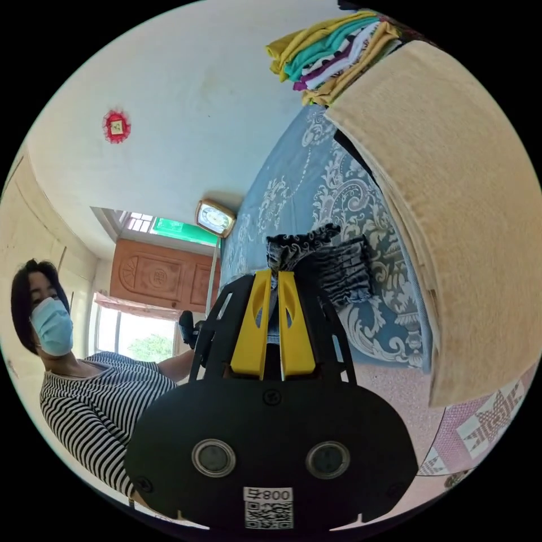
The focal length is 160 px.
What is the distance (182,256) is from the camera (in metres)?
2.534

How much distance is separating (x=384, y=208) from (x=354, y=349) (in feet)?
0.768

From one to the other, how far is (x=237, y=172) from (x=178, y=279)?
2.182 meters

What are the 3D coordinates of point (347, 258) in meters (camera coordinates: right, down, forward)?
(0.126, -0.030, 0.236)

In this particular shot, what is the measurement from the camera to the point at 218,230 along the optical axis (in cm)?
155.8

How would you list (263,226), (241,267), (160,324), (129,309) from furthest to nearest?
(160,324)
(129,309)
(241,267)
(263,226)

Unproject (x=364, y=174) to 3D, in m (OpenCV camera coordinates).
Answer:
(0.190, -0.205, 0.242)

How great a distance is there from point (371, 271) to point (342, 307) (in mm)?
78

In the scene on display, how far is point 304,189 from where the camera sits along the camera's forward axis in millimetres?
445

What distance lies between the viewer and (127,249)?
6.678ft

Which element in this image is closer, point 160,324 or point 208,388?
point 208,388

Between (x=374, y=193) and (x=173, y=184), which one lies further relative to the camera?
(x=173, y=184)

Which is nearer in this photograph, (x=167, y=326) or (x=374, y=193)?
(x=374, y=193)

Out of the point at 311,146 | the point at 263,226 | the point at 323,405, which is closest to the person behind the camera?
the point at 323,405

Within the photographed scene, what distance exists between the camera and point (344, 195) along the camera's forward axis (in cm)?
29.3

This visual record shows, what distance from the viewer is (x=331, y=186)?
331mm

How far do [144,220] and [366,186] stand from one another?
480.0 centimetres

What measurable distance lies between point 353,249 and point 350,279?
0.047 metres

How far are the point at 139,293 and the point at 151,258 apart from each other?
66.1 cm

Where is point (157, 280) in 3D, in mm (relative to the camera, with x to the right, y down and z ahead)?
(-1923, 60, 2346)

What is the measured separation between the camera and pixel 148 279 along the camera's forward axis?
226.5 cm

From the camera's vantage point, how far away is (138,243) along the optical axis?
2.140 meters

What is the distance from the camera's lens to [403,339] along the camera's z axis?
0.149 meters
